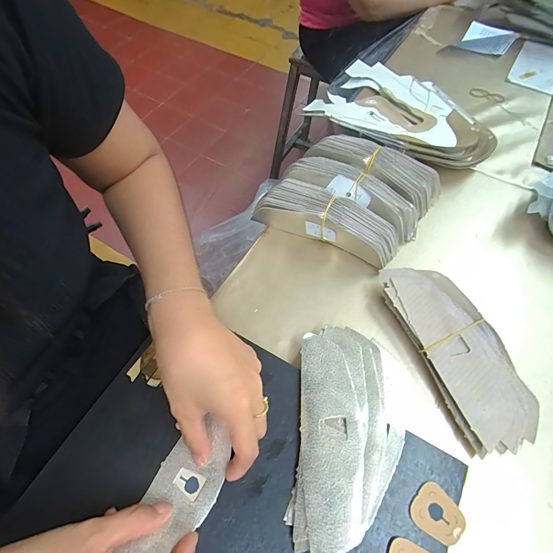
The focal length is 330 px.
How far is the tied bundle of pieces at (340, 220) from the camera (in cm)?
39.6
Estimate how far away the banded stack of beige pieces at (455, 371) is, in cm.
33.4
